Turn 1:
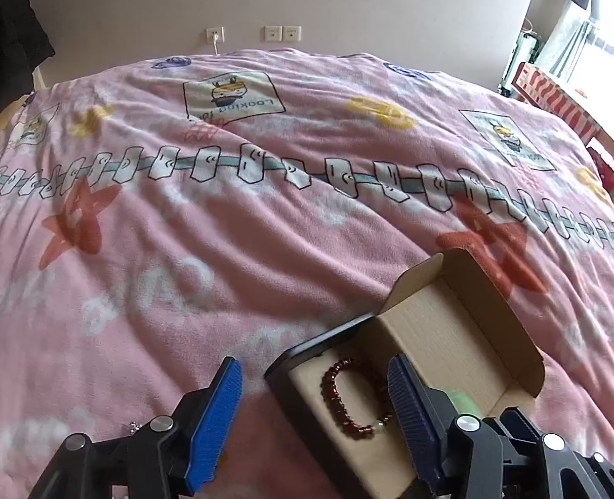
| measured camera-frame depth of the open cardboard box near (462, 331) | 0.260 m. |
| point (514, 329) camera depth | 0.240 m. |
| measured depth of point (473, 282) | 0.270 m. |
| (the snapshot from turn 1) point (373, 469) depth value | 0.191 m. |
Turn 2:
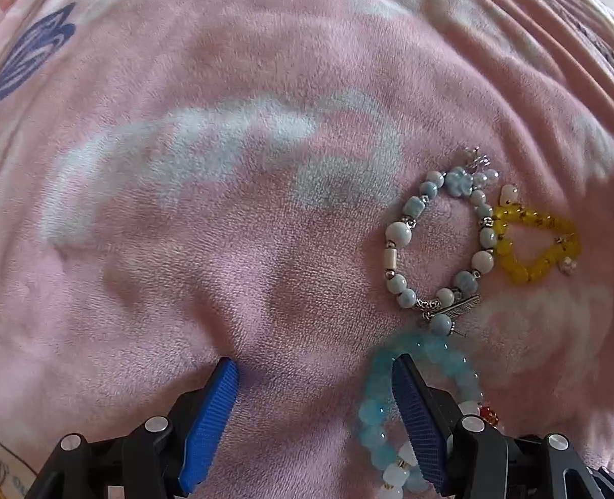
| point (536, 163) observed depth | 0.133 m. |
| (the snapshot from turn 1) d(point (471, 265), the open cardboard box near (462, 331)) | 0.064 m. |
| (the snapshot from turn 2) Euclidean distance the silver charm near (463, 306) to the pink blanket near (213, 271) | 0.100 m. |
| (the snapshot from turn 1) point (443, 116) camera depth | 0.524 m. |
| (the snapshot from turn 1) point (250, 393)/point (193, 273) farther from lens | Point (193, 273). |
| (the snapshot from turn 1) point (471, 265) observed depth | 0.272 m. |
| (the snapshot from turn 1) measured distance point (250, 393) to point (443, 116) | 0.572 m. |
